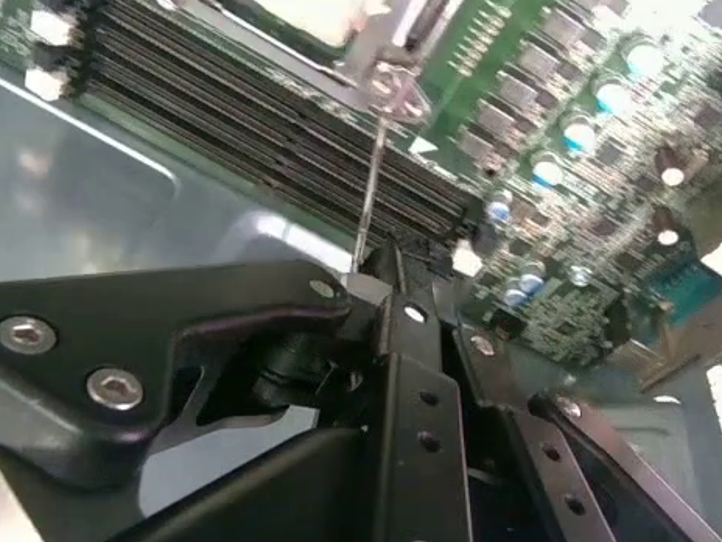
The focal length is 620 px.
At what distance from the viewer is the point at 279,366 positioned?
106 mm

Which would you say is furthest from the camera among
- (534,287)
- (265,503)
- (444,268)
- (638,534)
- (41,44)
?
(534,287)

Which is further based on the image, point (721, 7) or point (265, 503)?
point (721, 7)

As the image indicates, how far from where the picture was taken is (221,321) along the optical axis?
9.0 centimetres

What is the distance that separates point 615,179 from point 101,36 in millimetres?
169

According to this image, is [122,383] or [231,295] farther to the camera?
[231,295]

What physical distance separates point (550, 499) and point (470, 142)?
0.426 ft

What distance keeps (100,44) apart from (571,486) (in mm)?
192

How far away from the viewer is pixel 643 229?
0.204 meters

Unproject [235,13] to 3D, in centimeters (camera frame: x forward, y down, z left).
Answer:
(18.3, -7.5, 3.6)

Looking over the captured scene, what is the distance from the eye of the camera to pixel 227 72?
200mm

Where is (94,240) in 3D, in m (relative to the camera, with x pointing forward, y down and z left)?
(0.190, -0.009, 0.082)

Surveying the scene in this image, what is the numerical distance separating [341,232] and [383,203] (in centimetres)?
2.2

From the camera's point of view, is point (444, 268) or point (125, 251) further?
point (125, 251)

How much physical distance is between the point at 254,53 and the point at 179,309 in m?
0.130

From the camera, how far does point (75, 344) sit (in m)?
0.072

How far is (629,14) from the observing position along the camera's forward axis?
0.166 meters

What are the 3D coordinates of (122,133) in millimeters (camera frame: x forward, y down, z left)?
(221, -49, 85)

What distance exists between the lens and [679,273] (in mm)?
206

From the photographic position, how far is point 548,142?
0.192 meters

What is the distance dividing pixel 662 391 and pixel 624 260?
1.80 inches

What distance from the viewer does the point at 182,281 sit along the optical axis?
0.303ft

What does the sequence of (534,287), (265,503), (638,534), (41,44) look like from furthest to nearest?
(534,287) → (41,44) → (638,534) → (265,503)
